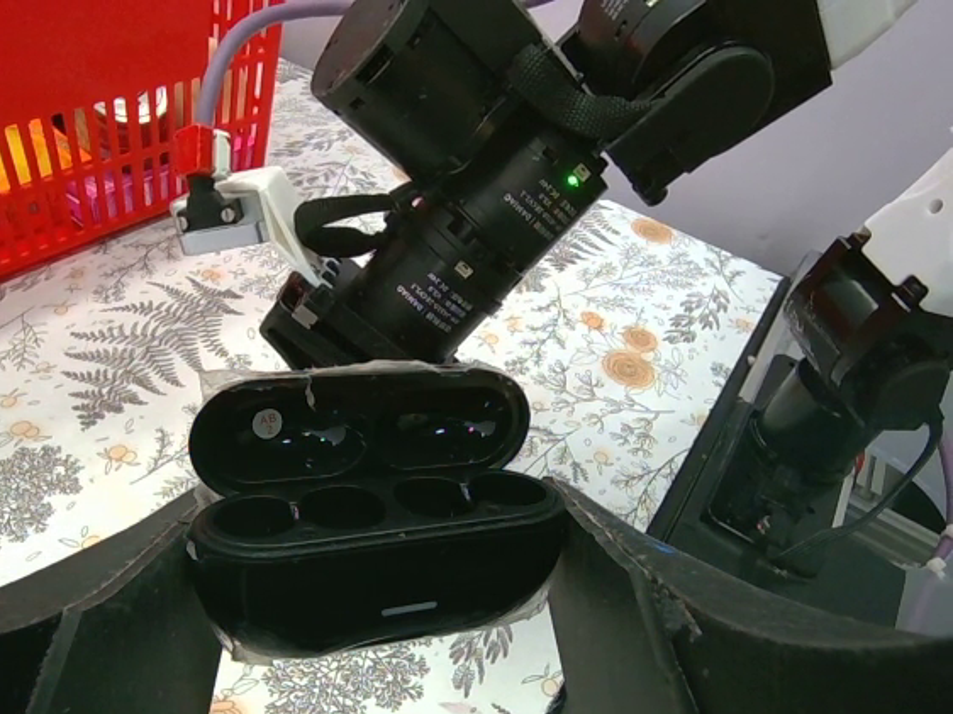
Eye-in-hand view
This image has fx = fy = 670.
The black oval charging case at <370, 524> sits 11 cm from the camera.
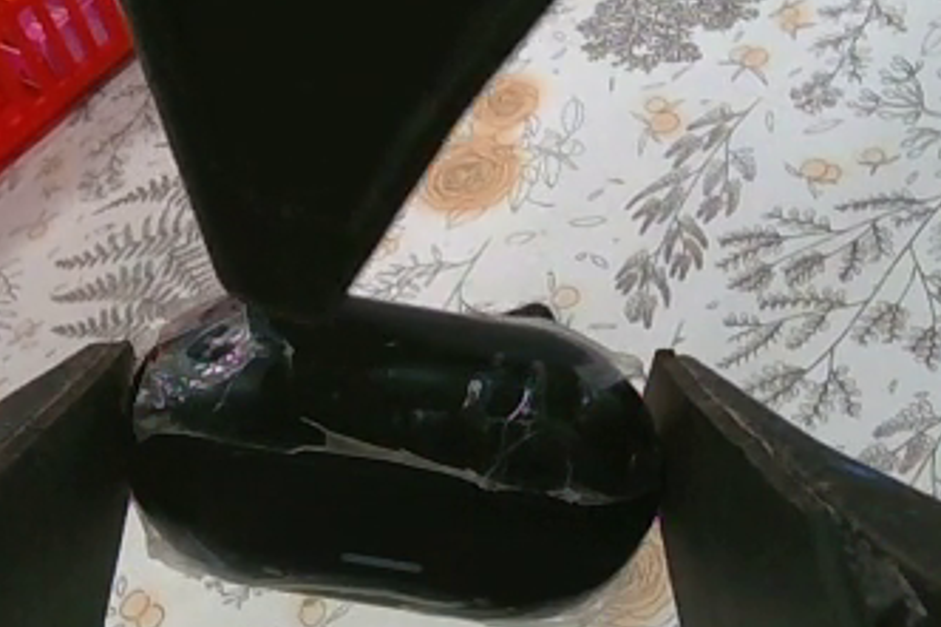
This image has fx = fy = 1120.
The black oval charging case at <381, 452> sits 13 cm from the camera.
